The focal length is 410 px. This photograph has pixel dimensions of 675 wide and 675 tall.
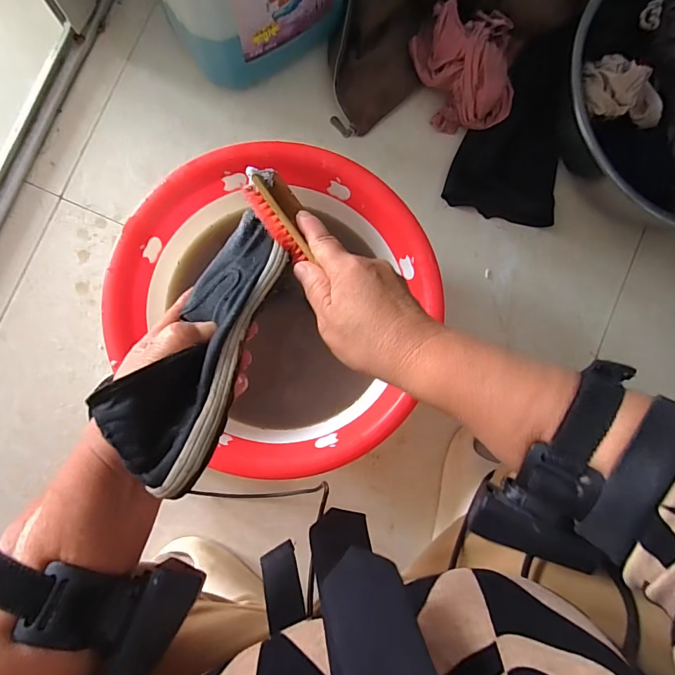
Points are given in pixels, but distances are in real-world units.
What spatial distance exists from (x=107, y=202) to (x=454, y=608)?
2.064 feet

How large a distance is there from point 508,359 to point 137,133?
601 millimetres

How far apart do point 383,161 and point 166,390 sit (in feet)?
1.679

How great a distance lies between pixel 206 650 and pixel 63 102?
0.685m

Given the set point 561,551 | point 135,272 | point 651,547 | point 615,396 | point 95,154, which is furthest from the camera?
point 95,154

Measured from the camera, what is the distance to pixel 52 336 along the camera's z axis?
56.7cm

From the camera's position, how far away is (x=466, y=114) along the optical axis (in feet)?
1.925

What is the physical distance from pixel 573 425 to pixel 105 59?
2.393ft

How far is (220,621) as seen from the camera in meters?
0.326

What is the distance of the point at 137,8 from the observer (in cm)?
59.5

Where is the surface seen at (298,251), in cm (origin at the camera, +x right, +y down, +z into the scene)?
(-3.0, -6.5, 31.2)

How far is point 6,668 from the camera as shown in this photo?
0.189 meters

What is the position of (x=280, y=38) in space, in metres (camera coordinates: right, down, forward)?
(-0.074, -0.385, 0.537)

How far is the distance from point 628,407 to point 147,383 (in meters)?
0.247

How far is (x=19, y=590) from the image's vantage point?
207 mm

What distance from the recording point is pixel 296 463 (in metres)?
0.448

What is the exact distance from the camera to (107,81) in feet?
1.919

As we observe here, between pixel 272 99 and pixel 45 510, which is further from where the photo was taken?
pixel 272 99

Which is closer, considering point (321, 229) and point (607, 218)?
point (321, 229)

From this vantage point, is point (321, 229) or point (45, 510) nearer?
point (45, 510)

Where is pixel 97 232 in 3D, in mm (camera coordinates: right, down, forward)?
(-337, -146, 576)

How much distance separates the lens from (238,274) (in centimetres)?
29.5

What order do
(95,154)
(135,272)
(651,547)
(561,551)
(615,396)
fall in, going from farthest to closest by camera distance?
(95,154) > (135,272) > (561,551) > (615,396) > (651,547)
